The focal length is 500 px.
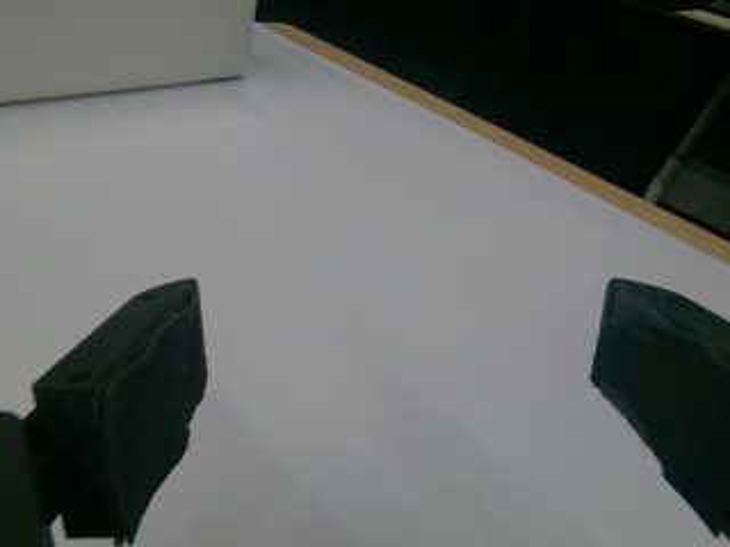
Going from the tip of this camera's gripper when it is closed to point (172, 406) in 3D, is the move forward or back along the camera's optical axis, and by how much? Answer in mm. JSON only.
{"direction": "back", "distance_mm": 34}

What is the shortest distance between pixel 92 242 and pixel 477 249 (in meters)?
0.214

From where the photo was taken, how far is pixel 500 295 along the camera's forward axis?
0.277 metres

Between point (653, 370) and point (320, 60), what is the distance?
1.719ft

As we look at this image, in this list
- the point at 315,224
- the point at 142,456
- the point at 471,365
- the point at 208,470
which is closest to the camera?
the point at 142,456

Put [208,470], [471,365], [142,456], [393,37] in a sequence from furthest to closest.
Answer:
[393,37]
[471,365]
[208,470]
[142,456]

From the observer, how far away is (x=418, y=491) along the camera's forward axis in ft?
0.579

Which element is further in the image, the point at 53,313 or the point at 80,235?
the point at 80,235

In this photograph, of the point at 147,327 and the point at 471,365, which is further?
the point at 471,365

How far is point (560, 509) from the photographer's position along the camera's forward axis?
0.182 m

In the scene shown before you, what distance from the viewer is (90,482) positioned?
0.062 m

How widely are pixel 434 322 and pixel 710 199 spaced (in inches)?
62.68

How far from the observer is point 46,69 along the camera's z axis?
12.77 inches

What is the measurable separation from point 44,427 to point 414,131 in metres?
0.409

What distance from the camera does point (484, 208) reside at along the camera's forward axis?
351mm

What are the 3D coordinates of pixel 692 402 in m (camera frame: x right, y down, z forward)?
(0.050, 0.020, 0.076)

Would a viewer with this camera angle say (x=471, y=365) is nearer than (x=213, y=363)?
No

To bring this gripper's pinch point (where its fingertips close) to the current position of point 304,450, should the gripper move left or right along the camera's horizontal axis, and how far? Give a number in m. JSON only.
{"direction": "left", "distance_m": 0.028}

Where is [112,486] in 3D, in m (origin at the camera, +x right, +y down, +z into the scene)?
(-0.032, 0.027, 0.062)

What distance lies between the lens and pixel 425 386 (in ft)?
0.704

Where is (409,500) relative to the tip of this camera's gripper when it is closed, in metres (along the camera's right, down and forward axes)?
(0.009, 0.073, 0.061)

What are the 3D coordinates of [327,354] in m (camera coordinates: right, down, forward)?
(-0.016, 0.035, 0.217)

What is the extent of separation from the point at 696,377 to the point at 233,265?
0.210 m

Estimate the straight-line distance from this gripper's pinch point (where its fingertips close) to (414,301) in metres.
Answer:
0.145

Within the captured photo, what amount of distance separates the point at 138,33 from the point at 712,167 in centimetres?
161.7

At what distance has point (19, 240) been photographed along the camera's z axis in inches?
9.13

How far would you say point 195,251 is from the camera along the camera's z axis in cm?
25.1
